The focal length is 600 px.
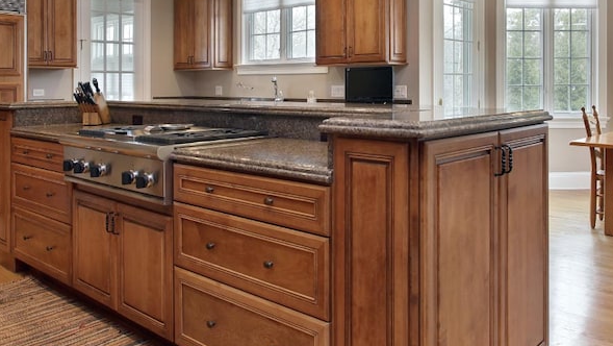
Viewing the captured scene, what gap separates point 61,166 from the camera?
10.0 feet

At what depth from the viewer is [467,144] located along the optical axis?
1.80 metres

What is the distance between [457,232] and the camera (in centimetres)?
178

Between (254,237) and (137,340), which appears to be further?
(137,340)

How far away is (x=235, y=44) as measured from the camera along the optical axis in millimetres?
6785

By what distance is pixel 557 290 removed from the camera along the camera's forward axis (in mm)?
3468

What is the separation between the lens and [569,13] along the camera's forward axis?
21.6 feet

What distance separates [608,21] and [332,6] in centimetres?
315

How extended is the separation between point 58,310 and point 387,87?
11.4 feet

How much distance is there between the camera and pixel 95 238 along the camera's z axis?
2.80m

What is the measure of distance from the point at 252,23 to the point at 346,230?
5.32 m

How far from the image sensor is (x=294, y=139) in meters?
2.69

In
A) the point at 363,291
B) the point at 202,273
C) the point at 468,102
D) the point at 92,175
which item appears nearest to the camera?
the point at 363,291

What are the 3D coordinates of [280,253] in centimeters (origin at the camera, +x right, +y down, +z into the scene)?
(-9, 26, 196)

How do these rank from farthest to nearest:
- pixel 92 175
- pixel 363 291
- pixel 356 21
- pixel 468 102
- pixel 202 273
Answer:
1. pixel 468 102
2. pixel 356 21
3. pixel 92 175
4. pixel 202 273
5. pixel 363 291

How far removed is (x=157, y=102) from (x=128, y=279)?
47.8 inches

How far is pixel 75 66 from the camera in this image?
5807mm

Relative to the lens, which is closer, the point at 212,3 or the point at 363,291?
the point at 363,291

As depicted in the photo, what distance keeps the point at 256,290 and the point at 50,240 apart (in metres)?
1.67

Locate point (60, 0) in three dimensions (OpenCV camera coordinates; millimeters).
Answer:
(-2410, -1689, 5647)

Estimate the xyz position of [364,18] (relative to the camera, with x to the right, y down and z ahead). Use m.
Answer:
(0.51, -1.36, 5.24)

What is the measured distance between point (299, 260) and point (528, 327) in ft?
3.05
